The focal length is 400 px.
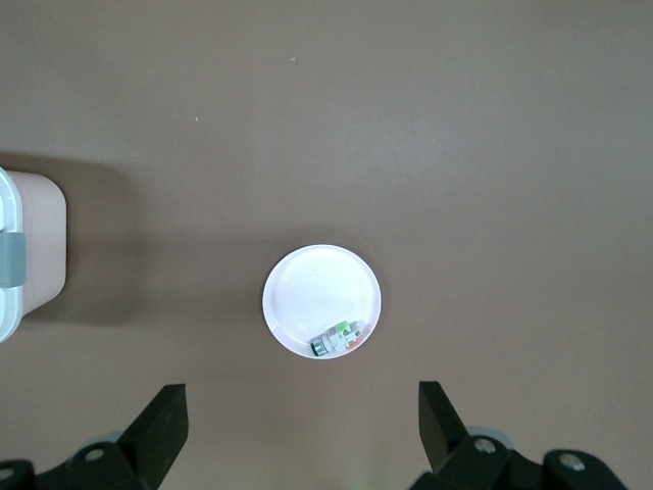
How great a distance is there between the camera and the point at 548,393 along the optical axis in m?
0.667

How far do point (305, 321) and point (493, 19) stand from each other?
1.757 ft

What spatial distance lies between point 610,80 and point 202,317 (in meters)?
0.730

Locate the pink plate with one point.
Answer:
(317, 287)

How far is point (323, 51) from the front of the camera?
1.892ft

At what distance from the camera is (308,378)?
2.139ft

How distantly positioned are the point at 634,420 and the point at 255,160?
0.776 m

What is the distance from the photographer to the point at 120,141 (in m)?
0.588

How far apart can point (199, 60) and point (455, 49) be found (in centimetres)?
37.8

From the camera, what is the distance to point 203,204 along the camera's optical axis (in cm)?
60.6

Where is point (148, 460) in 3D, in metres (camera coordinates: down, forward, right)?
(0.065, 0.118, -0.054)

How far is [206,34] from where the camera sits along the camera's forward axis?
569 millimetres

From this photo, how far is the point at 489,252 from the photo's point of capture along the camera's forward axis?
2.061 feet

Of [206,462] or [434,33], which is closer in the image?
[434,33]

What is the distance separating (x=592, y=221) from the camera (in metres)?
0.625

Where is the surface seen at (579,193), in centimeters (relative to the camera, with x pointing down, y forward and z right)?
(-8.4, 61.7, 39.4)

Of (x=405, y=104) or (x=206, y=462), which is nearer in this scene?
(x=405, y=104)
